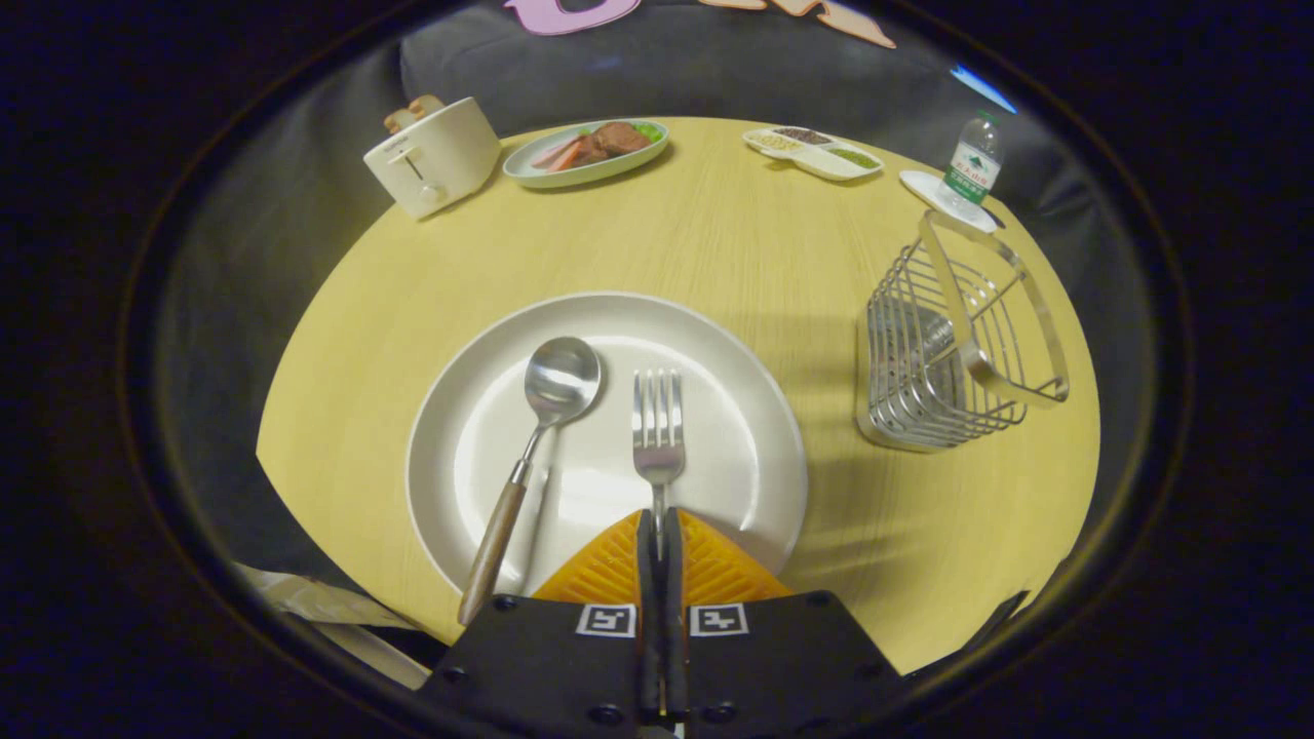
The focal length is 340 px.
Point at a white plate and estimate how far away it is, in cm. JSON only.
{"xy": [741, 485], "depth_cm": 16.8}
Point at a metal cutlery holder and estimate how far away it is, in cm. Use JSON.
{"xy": [947, 393], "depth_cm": 16.9}
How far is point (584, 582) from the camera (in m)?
0.085
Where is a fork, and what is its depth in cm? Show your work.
Location: (659, 417)
Endpoints: (635, 465), (684, 462)
Apparent size = √((684 − 635)² + (465 − 462)²) = 49 px
True size ≈ 2.6 cm
Depth = focal length × true size ÷ apparent size = 340 × 2.6 ÷ 49 = 18.0 cm
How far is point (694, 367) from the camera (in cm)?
19.4
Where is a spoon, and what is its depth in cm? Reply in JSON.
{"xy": [563, 373], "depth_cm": 18.9}
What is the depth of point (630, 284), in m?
0.240
